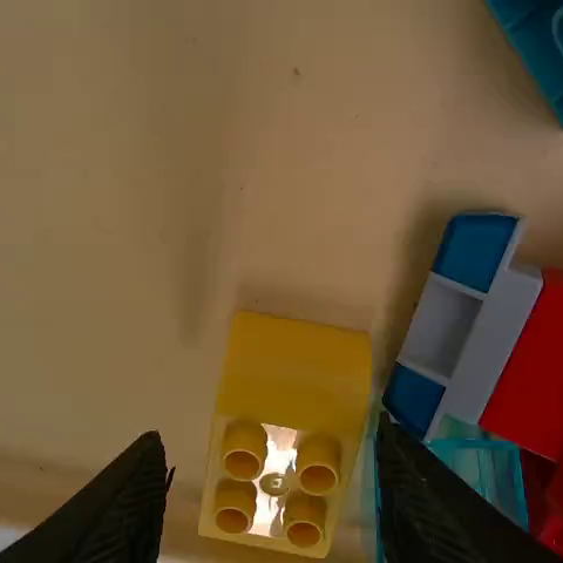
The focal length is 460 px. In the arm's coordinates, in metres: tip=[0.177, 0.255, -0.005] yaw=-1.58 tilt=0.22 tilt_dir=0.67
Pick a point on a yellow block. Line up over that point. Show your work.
Yellow block: pixel (297, 371)
Where the gripper would land: (273, 441)
Gap right in the picture ≈ 0.005 m
Gap up in the picture ≈ 0.015 m
Picture right, in the arm's axes = (cos(yaw), sin(yaw)) = (cos(-1.58), sin(-1.58)) = (-0.009, -1.000)
Picture up, in the arm's axes = (-sin(yaw), cos(yaw)) = (1.000, -0.009)
Move = gap right × picture right + gap up × picture up = 0.005 × (-0.009, -1.000) + 0.015 × (1.000, -0.009) = (0.015, -0.005) m
New position = tip + move = (0.177, 0.255) + (0.015, -0.005) = (0.192, 0.250) m
Length of the move = √(0.015² + (-0.005)²) = 0.016 m
Lined up before the move (within 0.02 m)? 0.016 < 0.02, so yes
